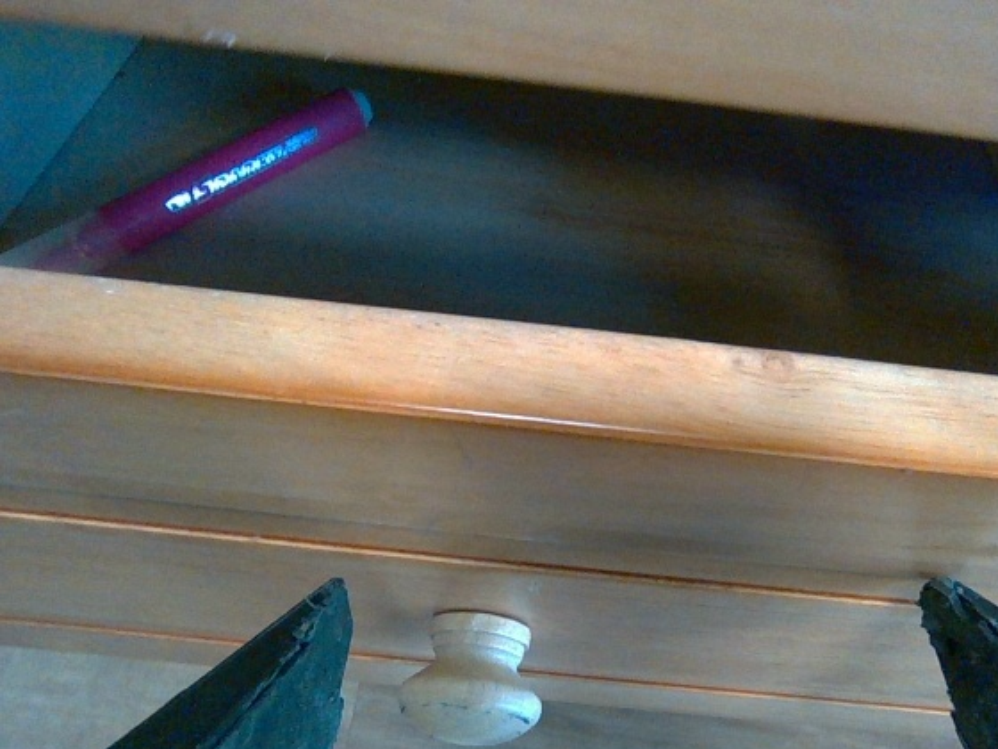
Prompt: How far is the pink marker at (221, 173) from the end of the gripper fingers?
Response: Distance from the fingertips to the pink marker at (221, 173): 19.9 centimetres.

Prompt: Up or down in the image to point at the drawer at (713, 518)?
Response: Going by the hand-eye camera, the hand must shift toward the drawer at (713, 518) up.

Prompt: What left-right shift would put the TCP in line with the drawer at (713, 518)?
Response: For the fingers to line up with the drawer at (713, 518), the hand should shift 0.9 centimetres to the right.

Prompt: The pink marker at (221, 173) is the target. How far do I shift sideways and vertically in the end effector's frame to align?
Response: The sideways and vertical offset from the gripper's axis to the pink marker at (221, 173) is 11.8 centimetres to the left and 3.0 centimetres up.

